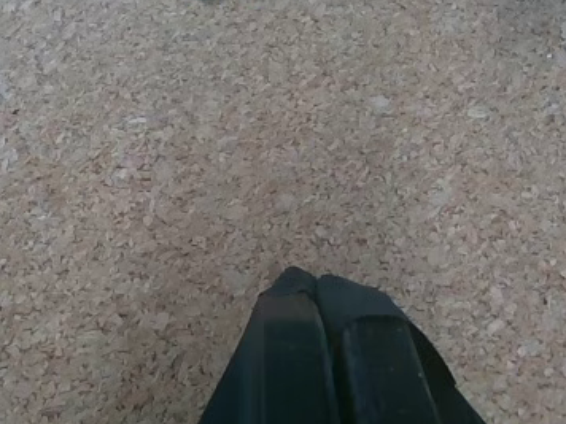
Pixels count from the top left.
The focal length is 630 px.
Query: how far away is pixel (358,286) from the camera in this shot
Reply in plain English.
Result: 95 millimeters.
Query: Check: pixel (251,327) nearer than 100 millimeters to camera? Write 1 for yes and 0 for no.
Result: 1
Query: Give me the depth of pixel (283,13). Reply in plain English.
Result: Pixel (283,13) sits about 146 millimeters away.
Query: What's the 3D distance pixel (251,327) to pixel (231,253)? Reply in plain English.
Result: approx 33 millimeters
Query: Of pixel (3,35) and pixel (547,243), which sits deeper in the scene? Reply in plain English.
Result: Pixel (3,35) is the more distant one.
Query: What's the depth of pixel (231,253) in this frame? Reply in plain English.
Result: 113 millimeters.
